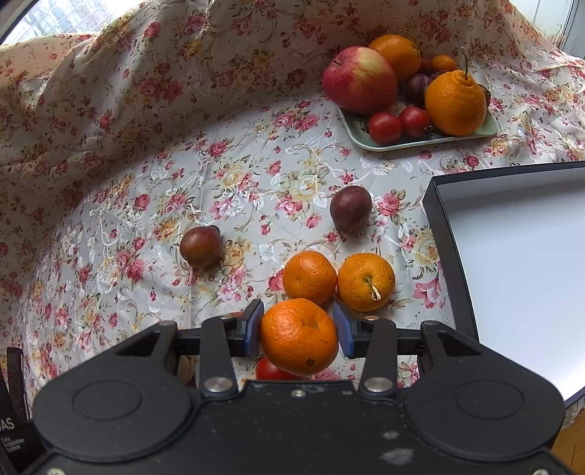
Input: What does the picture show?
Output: A black gripper holds an orange fruit above a floral cloth with other round fruits, a dish of produce and a white bin with a dark rim.
Input: Depth-wise, which is further back, the empty box seen at (512, 263) or the mandarin seen at (299, 336)? Reply in plain English.
Output: My answer is the empty box.
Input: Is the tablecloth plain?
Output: No, it has a floral pattern.
Input: Camera-to-point (500, 328) range? Reply in plain English.
Output: Looks like 6.7 in.
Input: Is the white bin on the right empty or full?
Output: It looks empty.
